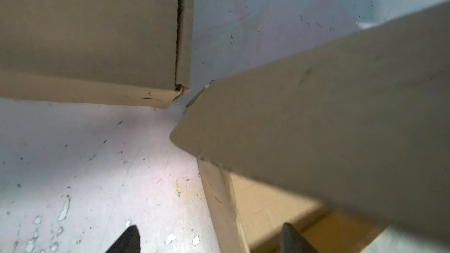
How should I move — left/right, up/down — so the gripper aims at the flat cardboard sheet near (57, 5)? Round it. left: 3 in, then up: 4 in
Estimate depth: the flat cardboard sheet near (57, 5). Round it. around 4 in
